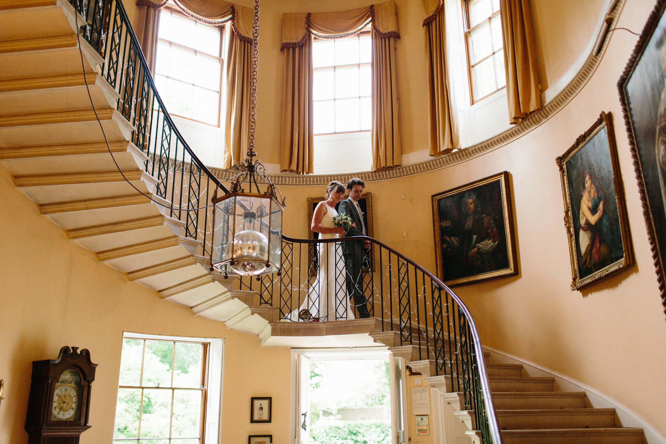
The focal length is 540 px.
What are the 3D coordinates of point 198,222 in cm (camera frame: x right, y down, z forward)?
(-181, 1, 733)

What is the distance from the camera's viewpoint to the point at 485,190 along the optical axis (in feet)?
22.6

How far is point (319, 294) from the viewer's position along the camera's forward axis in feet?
20.8

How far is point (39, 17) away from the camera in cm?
326

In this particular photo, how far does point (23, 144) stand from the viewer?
4297 mm

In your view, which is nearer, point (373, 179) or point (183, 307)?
point (183, 307)

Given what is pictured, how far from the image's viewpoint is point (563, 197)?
18.5 ft

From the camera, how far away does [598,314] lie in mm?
4953

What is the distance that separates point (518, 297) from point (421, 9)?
15.0ft

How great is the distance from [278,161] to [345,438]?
5453mm

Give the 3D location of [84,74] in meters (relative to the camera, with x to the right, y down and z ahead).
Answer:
(-1.63, -0.97, 3.58)

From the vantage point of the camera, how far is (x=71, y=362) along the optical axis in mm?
4664

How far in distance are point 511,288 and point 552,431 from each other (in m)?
2.31

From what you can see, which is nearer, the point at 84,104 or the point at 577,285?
the point at 84,104

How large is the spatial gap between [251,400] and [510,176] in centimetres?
421

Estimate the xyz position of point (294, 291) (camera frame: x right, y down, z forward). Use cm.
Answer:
(-53, 96, 752)

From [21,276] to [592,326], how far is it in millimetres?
5068

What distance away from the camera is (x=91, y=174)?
4.48 meters

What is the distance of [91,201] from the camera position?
4.77 meters

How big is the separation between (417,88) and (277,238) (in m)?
5.06

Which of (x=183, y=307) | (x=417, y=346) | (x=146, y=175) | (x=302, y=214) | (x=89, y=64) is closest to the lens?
(x=89, y=64)

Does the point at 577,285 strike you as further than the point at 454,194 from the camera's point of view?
No

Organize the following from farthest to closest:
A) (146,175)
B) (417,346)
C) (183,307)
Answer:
1. (183,307)
2. (417,346)
3. (146,175)
